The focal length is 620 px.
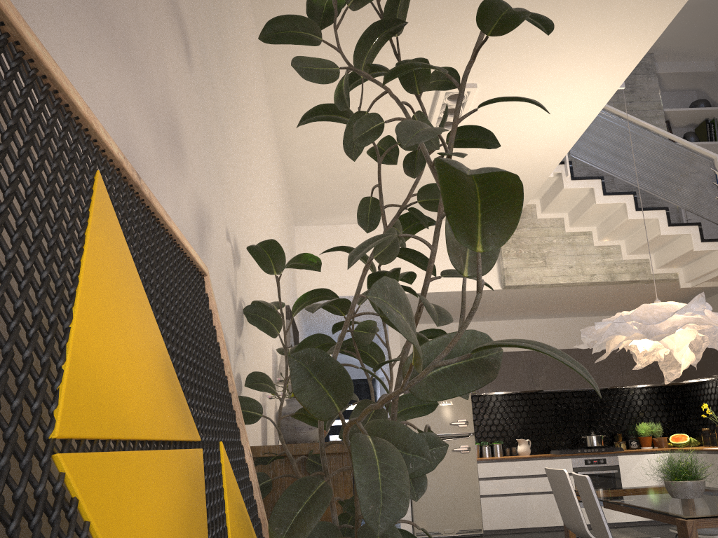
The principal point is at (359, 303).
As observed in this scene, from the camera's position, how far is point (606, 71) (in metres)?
4.23

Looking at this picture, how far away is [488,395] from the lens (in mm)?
8431

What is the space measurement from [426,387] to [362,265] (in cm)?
574

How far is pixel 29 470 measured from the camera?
42 centimetres

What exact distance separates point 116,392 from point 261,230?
285cm

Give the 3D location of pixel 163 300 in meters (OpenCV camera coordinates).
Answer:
(-0.31, 0.00, 0.99)

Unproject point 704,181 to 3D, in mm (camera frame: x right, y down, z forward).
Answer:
(3346, -1177, 6016)

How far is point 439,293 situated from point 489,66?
10.2 feet

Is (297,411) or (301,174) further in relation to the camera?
(301,174)

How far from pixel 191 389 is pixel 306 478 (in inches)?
14.9

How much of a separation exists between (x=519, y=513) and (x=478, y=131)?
6.57 metres

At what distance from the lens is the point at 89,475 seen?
1.68ft

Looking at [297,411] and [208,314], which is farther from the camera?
[297,411]

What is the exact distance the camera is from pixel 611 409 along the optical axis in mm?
8447

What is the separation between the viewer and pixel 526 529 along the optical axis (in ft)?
24.7

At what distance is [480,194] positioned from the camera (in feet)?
3.06

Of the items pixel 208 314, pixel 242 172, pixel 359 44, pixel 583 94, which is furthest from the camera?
pixel 583 94

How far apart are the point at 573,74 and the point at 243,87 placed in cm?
248

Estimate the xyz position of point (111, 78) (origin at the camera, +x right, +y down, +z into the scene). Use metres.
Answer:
(-0.44, -0.40, 1.09)

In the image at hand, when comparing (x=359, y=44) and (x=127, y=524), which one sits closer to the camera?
(x=127, y=524)

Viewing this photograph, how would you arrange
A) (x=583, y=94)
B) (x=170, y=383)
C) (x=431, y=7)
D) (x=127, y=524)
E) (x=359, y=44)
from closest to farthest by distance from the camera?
(x=127, y=524)
(x=170, y=383)
(x=359, y=44)
(x=431, y=7)
(x=583, y=94)

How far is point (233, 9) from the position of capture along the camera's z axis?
2681 mm

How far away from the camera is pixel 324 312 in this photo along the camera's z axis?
7.55 meters
